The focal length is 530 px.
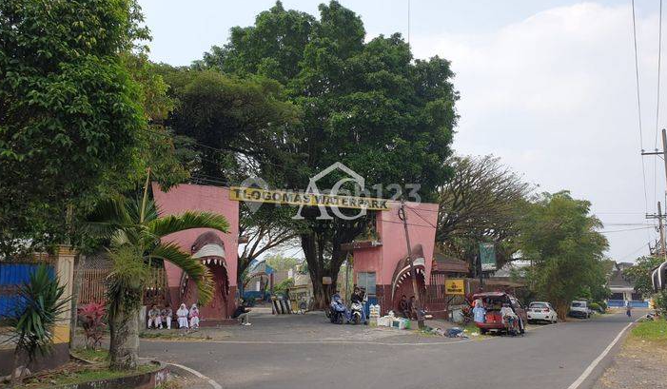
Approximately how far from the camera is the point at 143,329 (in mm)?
18767

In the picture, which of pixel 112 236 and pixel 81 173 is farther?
pixel 112 236

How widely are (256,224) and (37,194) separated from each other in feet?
79.8

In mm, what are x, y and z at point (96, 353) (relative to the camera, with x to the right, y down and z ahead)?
(-5584, 3745, 12478)

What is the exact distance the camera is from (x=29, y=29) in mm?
6868

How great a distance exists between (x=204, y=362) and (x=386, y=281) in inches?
577

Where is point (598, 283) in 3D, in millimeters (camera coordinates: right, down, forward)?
(19321, 6531, 38896)

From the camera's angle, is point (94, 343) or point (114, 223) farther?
point (94, 343)

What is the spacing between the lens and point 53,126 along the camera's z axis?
21.7 feet

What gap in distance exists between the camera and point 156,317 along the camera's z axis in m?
19.3

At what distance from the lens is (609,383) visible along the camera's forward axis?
33.7 ft

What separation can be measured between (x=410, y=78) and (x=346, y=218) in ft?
27.3

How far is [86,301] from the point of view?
17743mm

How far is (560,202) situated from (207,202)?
24.5 m

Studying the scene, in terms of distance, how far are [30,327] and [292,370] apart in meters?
5.41

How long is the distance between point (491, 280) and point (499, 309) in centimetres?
2134

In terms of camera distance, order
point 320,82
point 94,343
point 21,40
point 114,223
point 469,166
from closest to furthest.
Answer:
point 21,40 → point 114,223 → point 94,343 → point 320,82 → point 469,166

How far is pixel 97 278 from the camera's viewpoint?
18.2 meters

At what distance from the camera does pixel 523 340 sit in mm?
19868

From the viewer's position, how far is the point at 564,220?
113 feet

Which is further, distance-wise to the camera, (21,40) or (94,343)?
(94,343)

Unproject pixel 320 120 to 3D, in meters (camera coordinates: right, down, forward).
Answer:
(-0.68, -3.83, 27.36)

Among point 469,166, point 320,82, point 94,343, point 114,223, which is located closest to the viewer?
point 114,223
